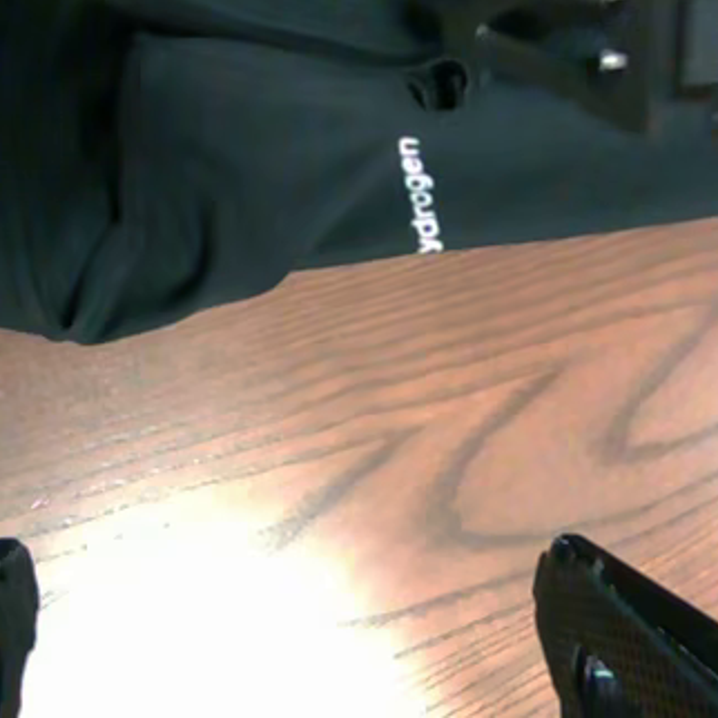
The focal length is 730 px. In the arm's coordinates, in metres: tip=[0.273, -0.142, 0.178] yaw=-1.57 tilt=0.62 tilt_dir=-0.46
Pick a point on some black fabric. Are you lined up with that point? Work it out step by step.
Black fabric: at (101, 157)
Where the gripper would land if lowered vertically: (130, 449)
Error right in the image ≈ -0.016 m
Error up in the image ≈ 0.106 m
Image right, in the arm's axes = (cos(yaw), sin(yaw)) = (cos(-1.57), sin(-1.57)) = (0.001, -1.000)
Image up, in the arm's axes = (-sin(yaw), cos(yaw)) = (1.000, 0.001)
Move = error right · image right + error up · image up = -0.016 · (0.001, -1.000) + 0.106 · (1.000, 0.001) = (0.106, 0.016) m
New position = tip + move = (0.273, -0.142) + (0.106, 0.016) = (0.379, -0.126) m
Distance to move = √(0.106² + 0.016²) = 0.107 m
Lined up (within 0.02 m)? 0.107 ≥ 0.02, so no
